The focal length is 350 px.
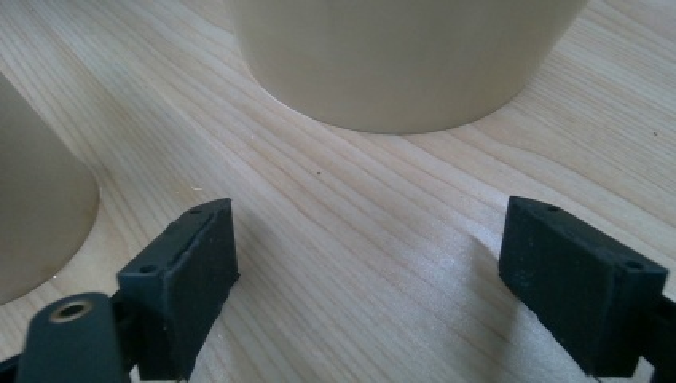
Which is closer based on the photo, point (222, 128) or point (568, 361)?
point (568, 361)

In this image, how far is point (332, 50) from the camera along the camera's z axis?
0.100 m

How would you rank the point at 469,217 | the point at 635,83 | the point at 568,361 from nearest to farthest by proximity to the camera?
the point at 568,361, the point at 469,217, the point at 635,83

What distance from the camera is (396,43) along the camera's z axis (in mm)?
94

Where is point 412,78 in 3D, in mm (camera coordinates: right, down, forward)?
(23, -34, 105)

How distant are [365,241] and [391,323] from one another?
2.5cm

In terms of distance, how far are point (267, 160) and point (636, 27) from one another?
176 millimetres

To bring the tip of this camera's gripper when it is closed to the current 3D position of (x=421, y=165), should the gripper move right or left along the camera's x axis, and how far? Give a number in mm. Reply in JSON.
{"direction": "right", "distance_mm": 21}

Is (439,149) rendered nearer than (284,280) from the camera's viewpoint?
No

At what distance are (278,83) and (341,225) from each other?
0.058m

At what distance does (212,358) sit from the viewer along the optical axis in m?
0.092

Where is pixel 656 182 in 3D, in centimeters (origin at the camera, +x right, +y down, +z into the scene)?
(10.8, -0.3, 11.7)

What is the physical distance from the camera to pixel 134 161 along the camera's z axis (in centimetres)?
12.2

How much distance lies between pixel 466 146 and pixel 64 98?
157 mm

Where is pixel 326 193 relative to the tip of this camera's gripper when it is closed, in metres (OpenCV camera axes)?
(-0.013, -0.006, 0.003)

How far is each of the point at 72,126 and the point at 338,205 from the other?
0.106 metres

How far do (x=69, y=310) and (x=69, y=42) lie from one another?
0.152 meters

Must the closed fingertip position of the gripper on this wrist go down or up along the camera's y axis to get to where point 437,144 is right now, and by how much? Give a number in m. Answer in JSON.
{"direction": "up", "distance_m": 0.023}

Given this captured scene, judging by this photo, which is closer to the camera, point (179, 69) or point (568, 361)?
point (568, 361)

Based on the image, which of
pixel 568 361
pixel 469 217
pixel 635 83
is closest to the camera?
pixel 568 361

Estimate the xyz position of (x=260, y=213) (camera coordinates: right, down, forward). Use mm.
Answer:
(-25, 7, 112)

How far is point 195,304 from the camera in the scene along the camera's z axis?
0.214 feet

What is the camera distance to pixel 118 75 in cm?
14.3

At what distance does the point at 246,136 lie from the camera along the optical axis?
0.127 m

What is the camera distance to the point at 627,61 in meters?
0.145

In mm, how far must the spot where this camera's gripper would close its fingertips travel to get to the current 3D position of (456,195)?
31

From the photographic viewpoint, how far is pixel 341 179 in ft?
0.388
